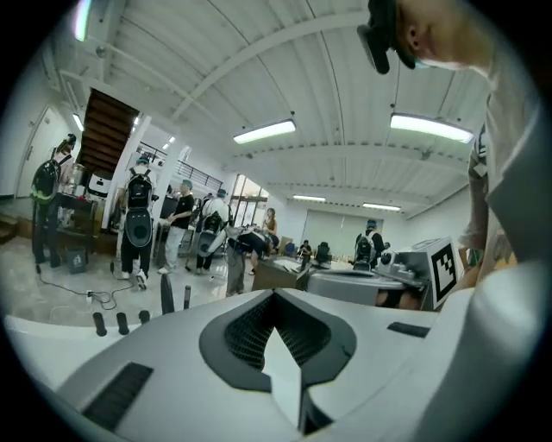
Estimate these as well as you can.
At what distance from the camera does the point at x=231, y=135 appear? Use a full sentence.
Seen from the camera, the point at x=231, y=135 lies at a depth of 2.43m.

I need the actual distance from the point at x=297, y=149 to the point at x=247, y=139, not the on-screen one. Use a full sentence.
Taking depth into account, the point at x=297, y=149 and the point at x=247, y=139 are 1.02m apart.

Out of the point at x=247, y=139 and the point at x=297, y=149, which is closer in? Use a full sentence.
Comparing how far the point at x=247, y=139 and the point at x=297, y=149 are from the camera, the nearer is the point at x=247, y=139.

At what distance from the camera does the point at x=300, y=148 appear? Tell me briefly.
The point at x=300, y=148 is at a depth of 2.40m.

the depth at the point at x=373, y=190? Use a full sentence.
The z-distance from the camera to the point at x=373, y=190 is 3.19m.

